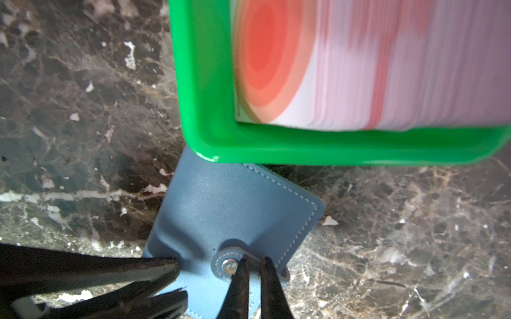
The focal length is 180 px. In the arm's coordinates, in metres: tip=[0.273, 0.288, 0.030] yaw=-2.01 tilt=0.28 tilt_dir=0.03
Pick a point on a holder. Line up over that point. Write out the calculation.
Holder: pixel (234, 209)
Spot straight below the gripper: (257, 242)
Error right in the image ~ -0.010 m
Error up in the image ~ 0.028 m
Image right, in the arm's axes = (cos(yaw), sin(yaw)) = (cos(-2.01), sin(-2.01)) = (-0.425, -0.905)
Image up, in the arm's axes = (-sin(yaw), cos(yaw)) = (0.905, -0.425)
Move = error right * image right + error up * image up = -0.010 * (-0.425, -0.905) + 0.028 * (0.905, -0.425) = (0.030, -0.003) m
New position = tip + move = (0.273, 0.288) + (0.030, -0.003) = (0.303, 0.285) m
Length of the move = sqrt(0.030**2 + (-0.003)**2) = 0.030 m
Lined up to begin with (within 0.02 m)? 0.030 >= 0.02, so no
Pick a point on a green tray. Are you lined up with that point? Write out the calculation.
Green tray: pixel (205, 110)
Spot straight below the gripper: (257, 242)
Error right in the image ~ -0.015 m
Error up in the image ~ 0.074 m
Image right, in the arm's axes = (cos(yaw), sin(yaw)) = (cos(-2.01), sin(-2.01)) = (-0.425, -0.905)
Image up, in the arm's axes = (-sin(yaw), cos(yaw)) = (0.905, -0.425)
Move = error right * image right + error up * image up = -0.015 * (-0.425, -0.905) + 0.074 * (0.905, -0.425) = (0.073, -0.018) m
New position = tip + move = (0.273, 0.288) + (0.073, -0.018) = (0.346, 0.270) m
Length of the move = sqrt(0.073**2 + (-0.018)**2) = 0.075 m
Lined up (within 0.02 m)? 0.075 >= 0.02, so no
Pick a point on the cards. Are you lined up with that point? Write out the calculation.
Cards: pixel (331, 68)
Spot straight below the gripper: (257, 242)
Error right in the image ~ 0.023 m
Error up in the image ~ 0.083 m
Image right, in the arm's axes = (cos(yaw), sin(yaw)) = (cos(-2.01), sin(-2.01)) = (-0.425, -0.905)
Image up, in the arm's axes = (-sin(yaw), cos(yaw)) = (0.905, -0.425)
Move = error right * image right + error up * image up = 0.023 * (-0.425, -0.905) + 0.083 * (0.905, -0.425) = (0.065, -0.056) m
New position = tip + move = (0.273, 0.288) + (0.065, -0.056) = (0.338, 0.232) m
Length of the move = sqrt(0.065**2 + (-0.056)**2) = 0.086 m
Lined up (within 0.02 m)? 0.086 >= 0.02, so no
